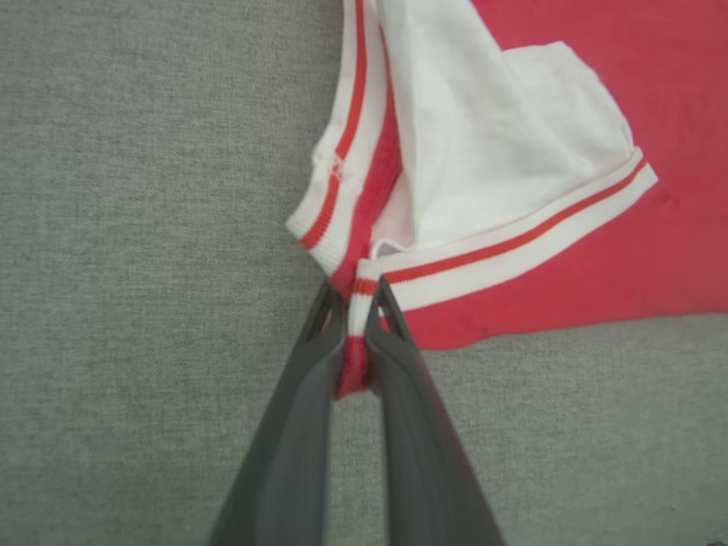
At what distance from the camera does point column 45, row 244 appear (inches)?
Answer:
4.3 in.
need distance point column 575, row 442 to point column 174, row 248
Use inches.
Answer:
6.6 in.
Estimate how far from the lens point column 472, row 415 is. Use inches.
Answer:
5.5 in.
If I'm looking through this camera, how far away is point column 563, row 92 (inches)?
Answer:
6.0 in.
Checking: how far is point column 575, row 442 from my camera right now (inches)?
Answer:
5.9 in.
